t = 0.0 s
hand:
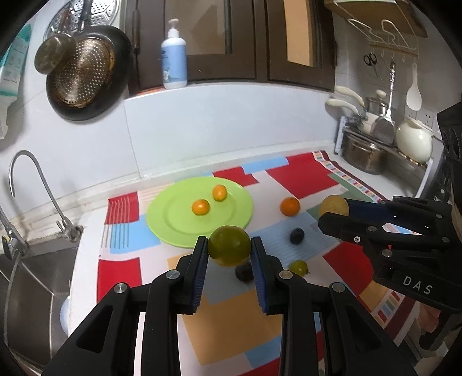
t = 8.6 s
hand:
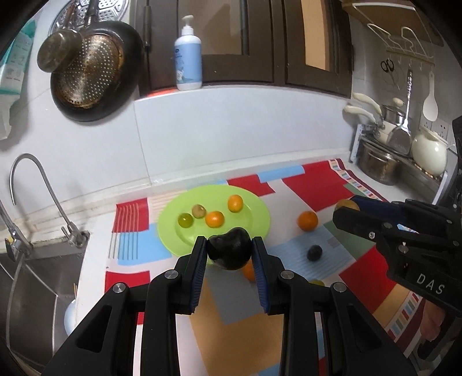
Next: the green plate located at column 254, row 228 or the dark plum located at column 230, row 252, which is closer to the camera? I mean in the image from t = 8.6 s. The dark plum
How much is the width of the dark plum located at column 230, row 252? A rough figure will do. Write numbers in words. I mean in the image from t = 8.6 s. Three centimetres
